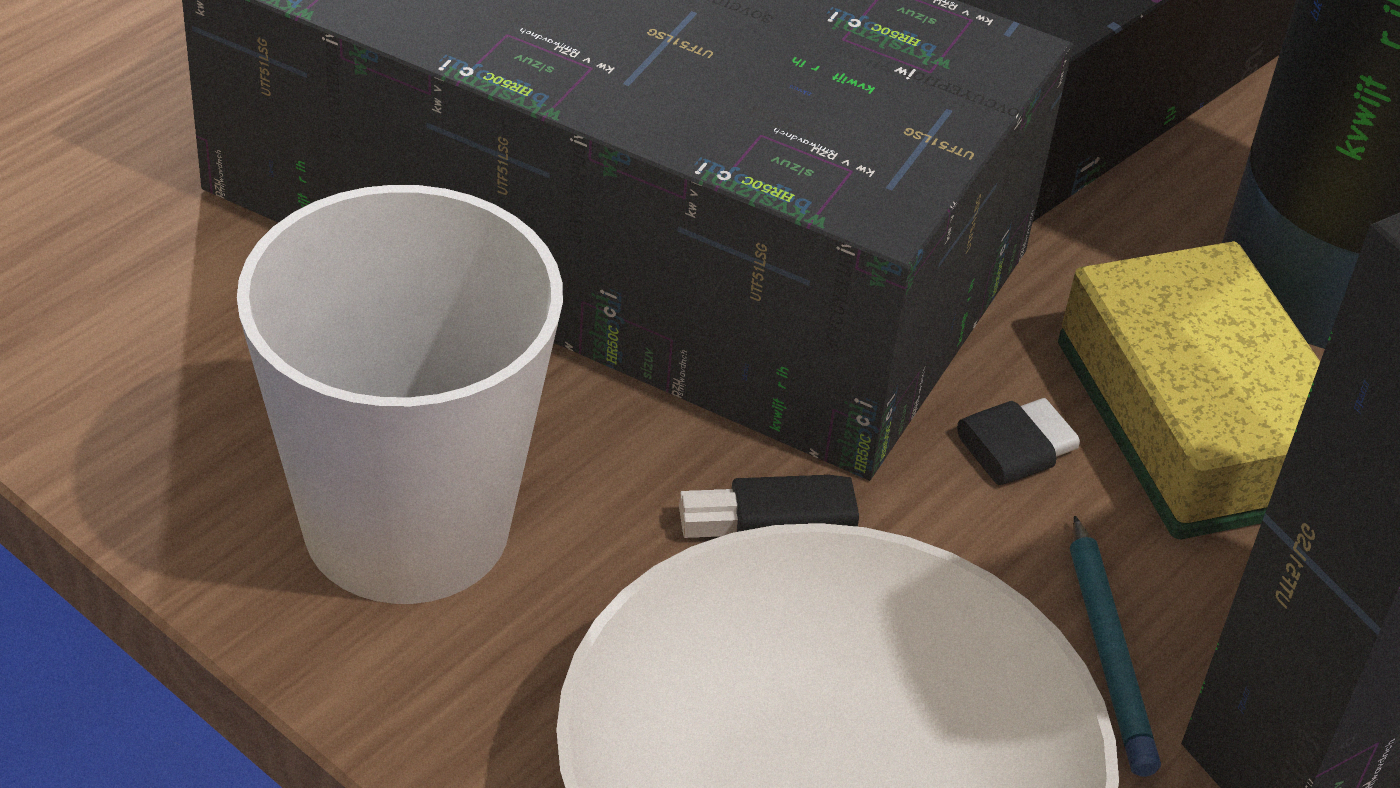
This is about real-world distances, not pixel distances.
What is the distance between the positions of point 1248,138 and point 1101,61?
9.5 centimetres

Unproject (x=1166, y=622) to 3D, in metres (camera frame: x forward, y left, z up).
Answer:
(0.653, -0.129, -0.063)

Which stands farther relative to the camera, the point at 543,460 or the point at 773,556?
the point at 543,460

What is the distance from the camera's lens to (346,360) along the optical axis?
0.65 m

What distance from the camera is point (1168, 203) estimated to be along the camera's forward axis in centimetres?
78.0

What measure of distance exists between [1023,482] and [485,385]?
0.19 meters

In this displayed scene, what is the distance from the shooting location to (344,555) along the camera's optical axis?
0.63 m

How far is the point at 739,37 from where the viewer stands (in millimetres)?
687

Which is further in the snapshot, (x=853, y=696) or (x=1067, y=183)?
(x=1067, y=183)

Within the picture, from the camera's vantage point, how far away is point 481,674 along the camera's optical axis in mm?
624

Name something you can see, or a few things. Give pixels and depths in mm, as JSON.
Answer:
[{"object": "plug", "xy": [768, 504], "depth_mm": 657}, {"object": "sponge", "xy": [1191, 379], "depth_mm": 676}]

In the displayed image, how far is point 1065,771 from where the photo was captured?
1.937ft

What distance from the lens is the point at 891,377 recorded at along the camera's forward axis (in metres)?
0.65

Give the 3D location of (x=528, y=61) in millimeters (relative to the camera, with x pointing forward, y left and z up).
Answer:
(672, 49, 94)

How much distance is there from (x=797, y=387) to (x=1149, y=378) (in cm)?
10.1

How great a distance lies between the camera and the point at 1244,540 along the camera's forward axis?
677mm

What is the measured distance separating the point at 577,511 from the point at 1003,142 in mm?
159

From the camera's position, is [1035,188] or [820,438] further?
[1035,188]
